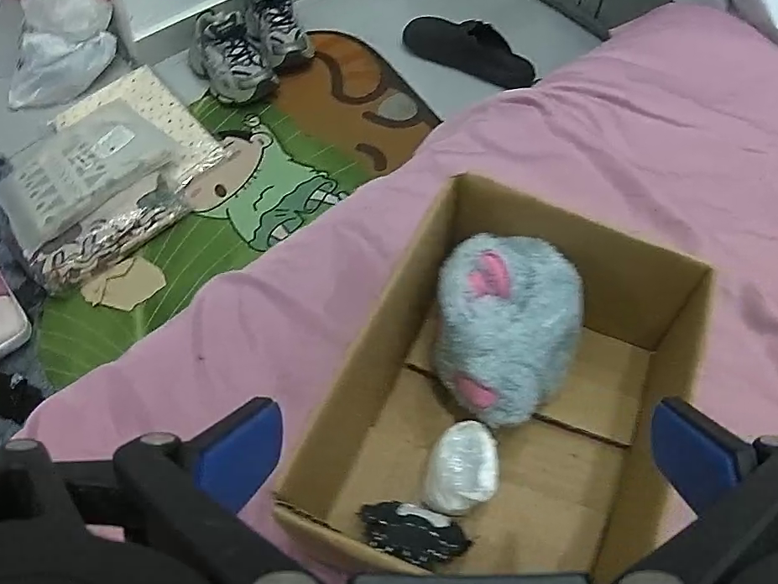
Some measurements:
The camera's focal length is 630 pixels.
How wide is the grey plush toy, so I know how far to open the claw, in centimeters? Use a full sentence.
From the image, the width of the grey plush toy is estimated at 6.9 cm.

Quick one: depth of the pink bedsheet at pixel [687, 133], in centimeters? Use a full sentence.
The picture puts the pink bedsheet at a depth of 49.2 cm.

Checking: how far is the grey plush toy from my camera right now, in centimeters? Tell me briefly.
The grey plush toy sits 30.8 cm from the camera.

How long is the grey plush toy please, in centimeters? Use a full sentence.
Tip to tip, the grey plush toy measures about 9.7 cm.

Quick check: how far is the cardboard box at pixel [581, 497] from the grey plush toy at pixel [510, 299], in centimeters? Use a full sentence.
The Euclidean distance from the cardboard box at pixel [581, 497] to the grey plush toy at pixel [510, 299] measures 11.3 cm.

